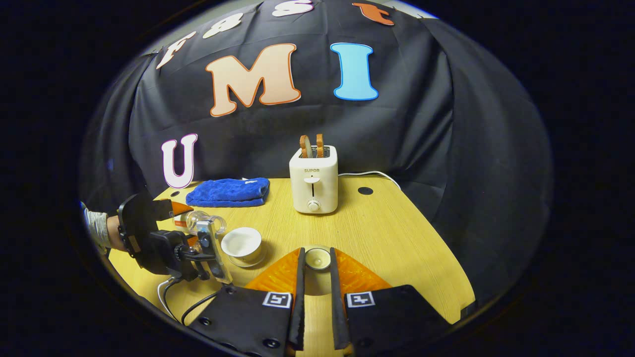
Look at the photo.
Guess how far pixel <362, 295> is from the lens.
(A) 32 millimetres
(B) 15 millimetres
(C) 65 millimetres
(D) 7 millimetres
(C)

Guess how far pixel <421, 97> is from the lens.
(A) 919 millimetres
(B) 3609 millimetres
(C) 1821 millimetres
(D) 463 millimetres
(D)

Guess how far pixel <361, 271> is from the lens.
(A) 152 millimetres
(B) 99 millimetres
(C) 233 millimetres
(B)

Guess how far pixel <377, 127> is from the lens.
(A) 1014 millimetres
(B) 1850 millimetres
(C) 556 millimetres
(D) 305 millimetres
(C)

